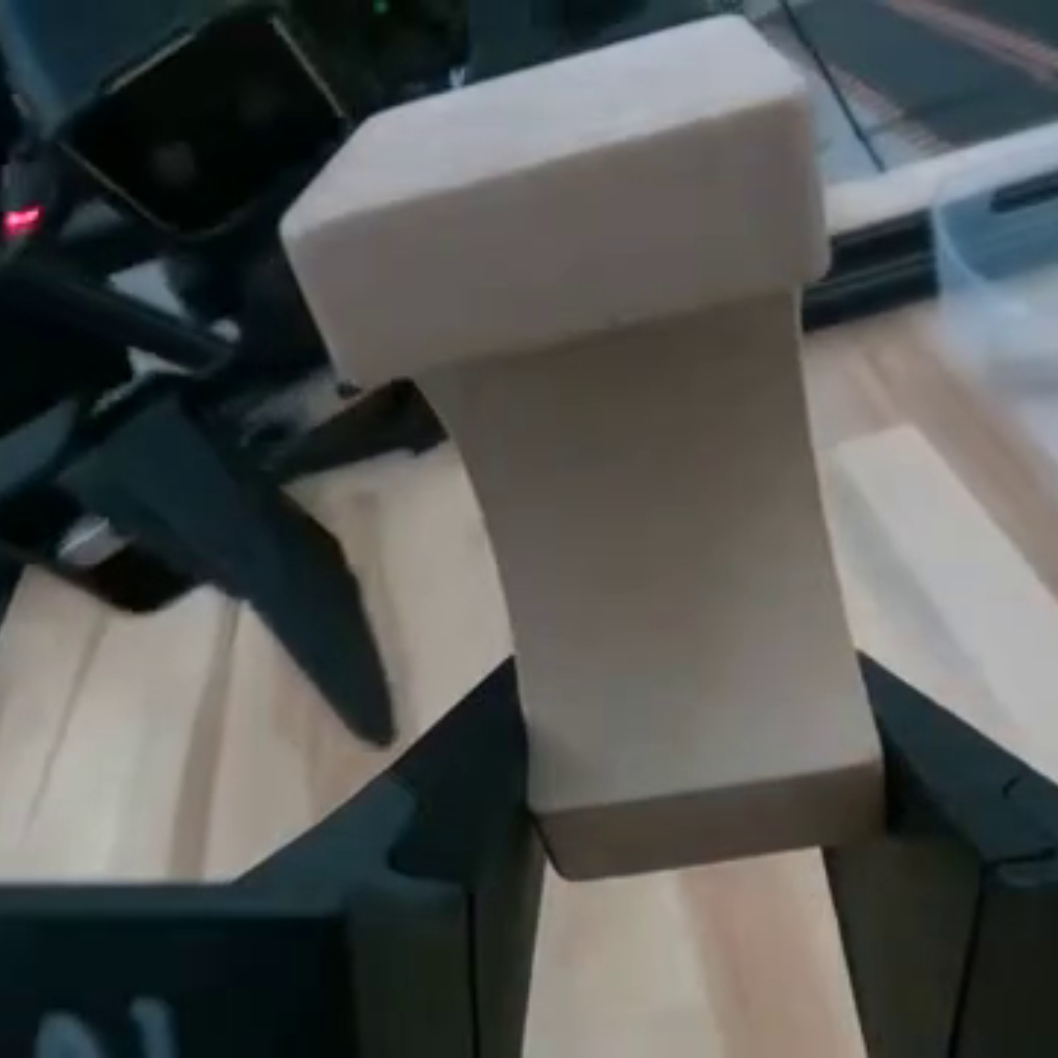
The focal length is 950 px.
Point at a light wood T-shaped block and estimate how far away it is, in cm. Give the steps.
Location: (615, 442)
Opposite edges: (531, 72), (649, 872)
Apparent size = √((649 - 531)² + (872 - 72)²) = 809 px
Actual size ≈ 7.4 cm
Depth = focal length · actual size / apparent size = 950 · 7.4 / 809 = 8.7 cm
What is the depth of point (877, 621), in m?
0.390
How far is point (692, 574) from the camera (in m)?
0.088
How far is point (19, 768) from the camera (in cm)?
43.1
